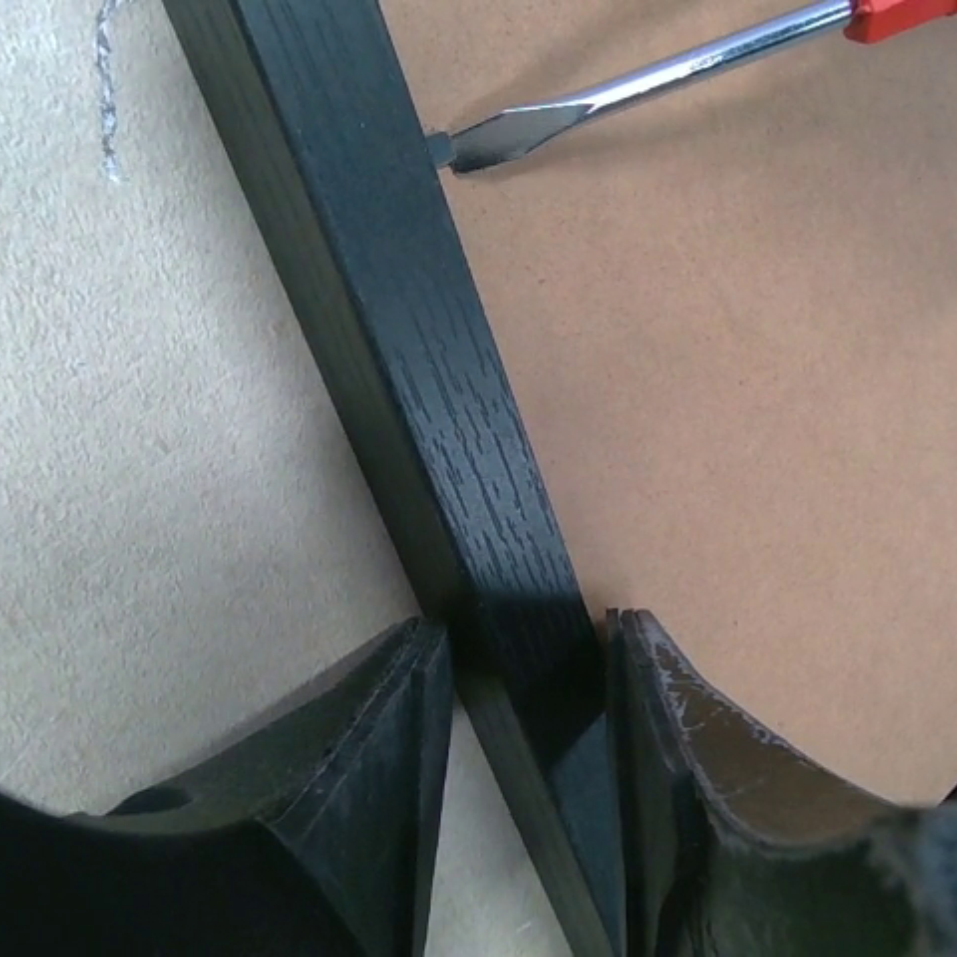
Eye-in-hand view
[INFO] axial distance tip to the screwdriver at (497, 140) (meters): 0.046
